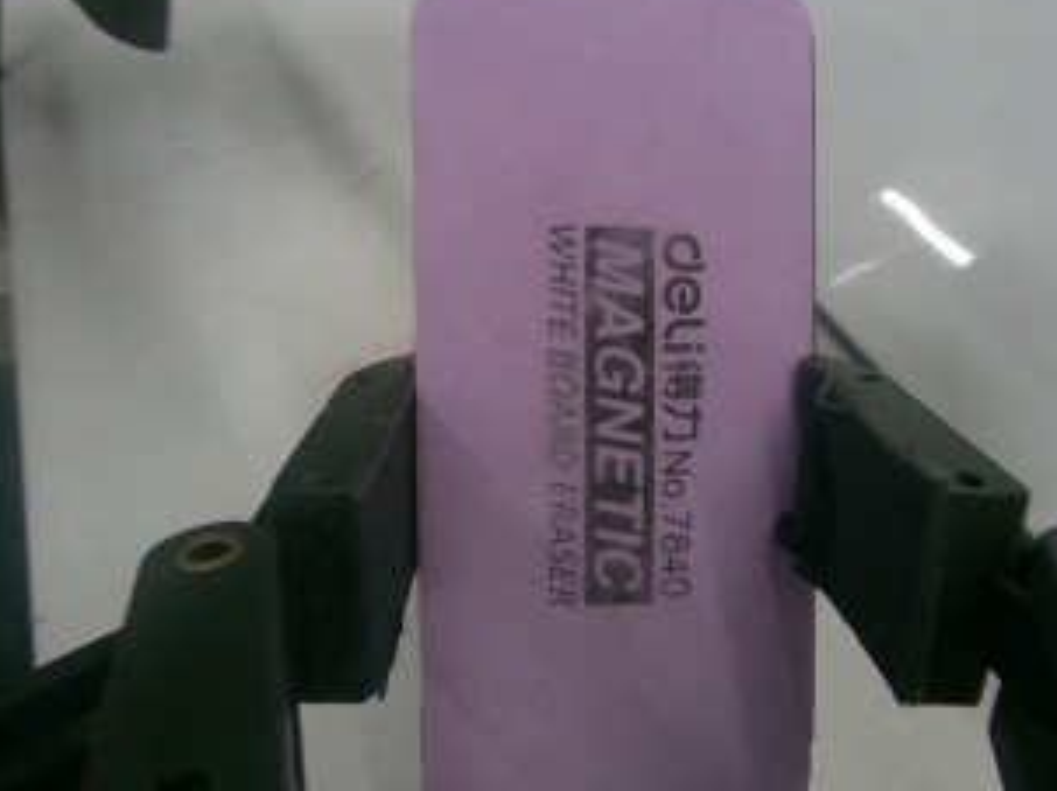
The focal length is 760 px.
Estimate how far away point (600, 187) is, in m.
0.09
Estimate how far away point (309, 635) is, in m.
0.07
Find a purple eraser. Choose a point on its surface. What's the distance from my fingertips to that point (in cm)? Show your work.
Where the fingertips would meet: at (601, 414), depth ≈ 11.2 cm
Purple eraser: at (617, 148), depth ≈ 9.2 cm
Ahead = object depth - fingertip depth = 9.2 - 11.2 = -2.0 cm
Right of the fingertips ≈ 0.0 cm
Down from the fingertips ≈ -3.3 cm
Distance = √(ahead² + right² + down²) = √((-2.0)² + 0.0² + (-3.3)²) = 3.9 cm
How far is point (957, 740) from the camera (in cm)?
15.1
